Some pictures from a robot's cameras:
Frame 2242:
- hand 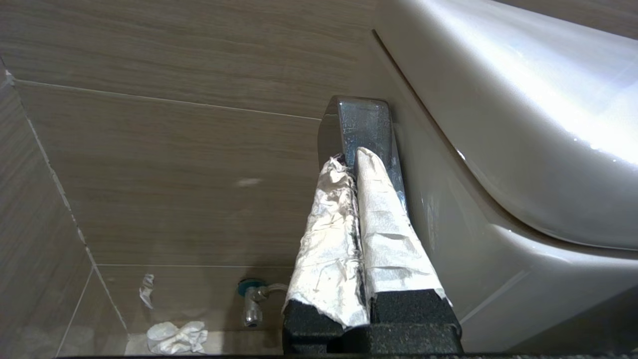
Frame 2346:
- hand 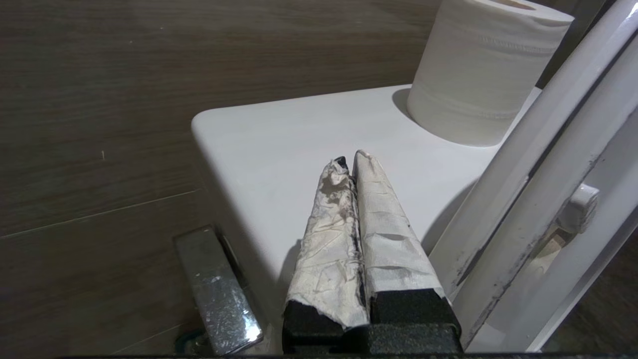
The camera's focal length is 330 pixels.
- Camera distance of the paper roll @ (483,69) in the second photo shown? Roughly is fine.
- 25 centimeters
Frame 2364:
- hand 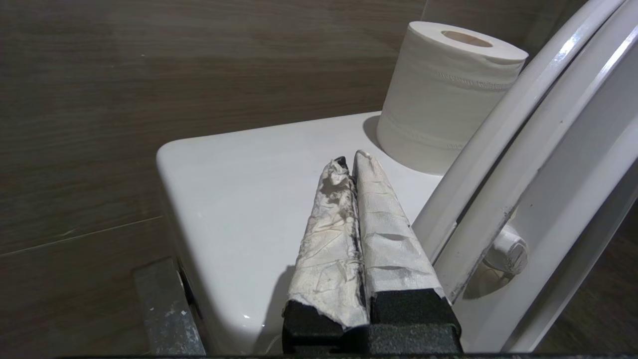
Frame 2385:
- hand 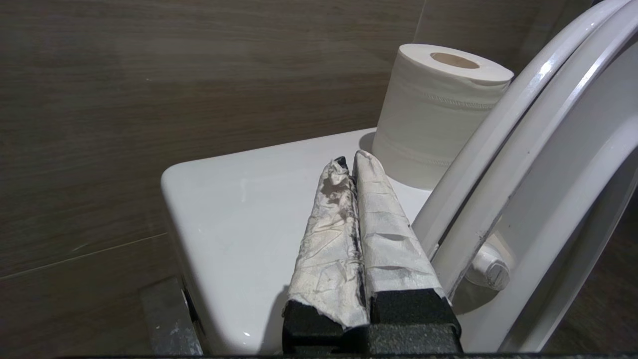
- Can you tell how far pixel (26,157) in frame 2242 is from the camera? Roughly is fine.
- 35 centimeters
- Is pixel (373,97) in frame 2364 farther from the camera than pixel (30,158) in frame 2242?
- Yep
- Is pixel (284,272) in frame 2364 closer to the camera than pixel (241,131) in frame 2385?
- Yep
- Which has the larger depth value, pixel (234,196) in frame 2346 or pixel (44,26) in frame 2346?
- Pixel (44,26) in frame 2346
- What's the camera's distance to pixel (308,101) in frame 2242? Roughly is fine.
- 36 centimeters
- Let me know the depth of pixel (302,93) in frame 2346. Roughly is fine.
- 41 centimeters
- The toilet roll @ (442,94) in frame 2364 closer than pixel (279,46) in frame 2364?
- Yep
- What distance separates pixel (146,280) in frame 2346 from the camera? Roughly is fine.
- 46 centimeters
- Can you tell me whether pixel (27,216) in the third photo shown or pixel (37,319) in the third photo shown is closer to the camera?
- Pixel (27,216) in the third photo shown
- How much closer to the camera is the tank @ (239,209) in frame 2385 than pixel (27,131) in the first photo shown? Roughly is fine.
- 10 centimeters
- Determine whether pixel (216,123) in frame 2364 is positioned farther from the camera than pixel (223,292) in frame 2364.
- Yep
